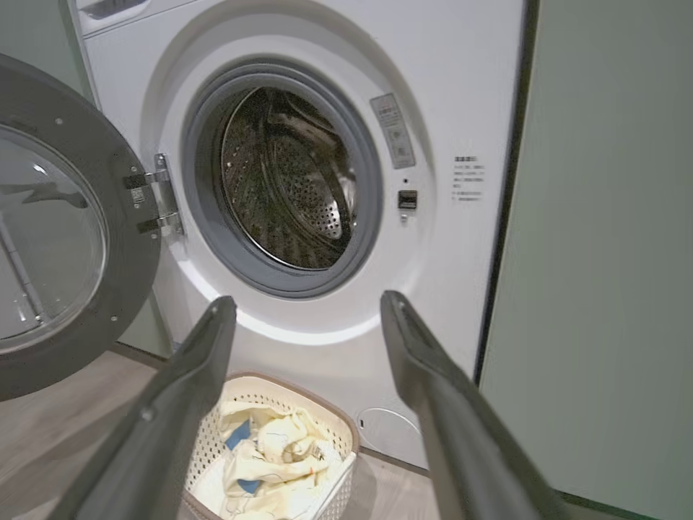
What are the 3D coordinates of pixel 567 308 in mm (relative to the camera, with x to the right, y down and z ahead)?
(225, 50, 385)

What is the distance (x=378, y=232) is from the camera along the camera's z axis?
44.7 centimetres

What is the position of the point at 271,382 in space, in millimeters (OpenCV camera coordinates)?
(-132, 214, 610)

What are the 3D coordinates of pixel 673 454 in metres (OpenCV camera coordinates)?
(0.364, 0.217, 0.412)

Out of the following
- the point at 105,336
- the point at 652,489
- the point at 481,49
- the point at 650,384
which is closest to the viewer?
the point at 481,49

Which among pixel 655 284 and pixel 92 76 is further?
pixel 92 76

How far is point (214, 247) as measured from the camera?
56.6 centimetres

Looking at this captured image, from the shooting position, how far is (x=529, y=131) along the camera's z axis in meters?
0.33

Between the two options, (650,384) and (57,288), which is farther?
(57,288)

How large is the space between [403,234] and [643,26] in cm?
26.6

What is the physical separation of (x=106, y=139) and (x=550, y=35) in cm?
51.1

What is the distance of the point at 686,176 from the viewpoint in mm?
303

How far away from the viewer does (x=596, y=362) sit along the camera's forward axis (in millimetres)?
397

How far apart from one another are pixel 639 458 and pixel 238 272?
1.890 ft

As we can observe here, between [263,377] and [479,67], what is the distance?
0.55 m

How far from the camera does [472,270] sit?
402 millimetres

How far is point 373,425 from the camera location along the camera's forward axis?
57.8cm

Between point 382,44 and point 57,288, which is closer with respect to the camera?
point 382,44

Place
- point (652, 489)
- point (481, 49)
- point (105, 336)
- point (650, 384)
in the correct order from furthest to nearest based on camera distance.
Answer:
point (105, 336) > point (652, 489) > point (650, 384) > point (481, 49)

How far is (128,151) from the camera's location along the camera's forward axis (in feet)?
1.55

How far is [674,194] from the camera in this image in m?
0.31

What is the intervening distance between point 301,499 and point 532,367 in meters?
0.35

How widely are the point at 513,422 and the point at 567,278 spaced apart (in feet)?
0.70
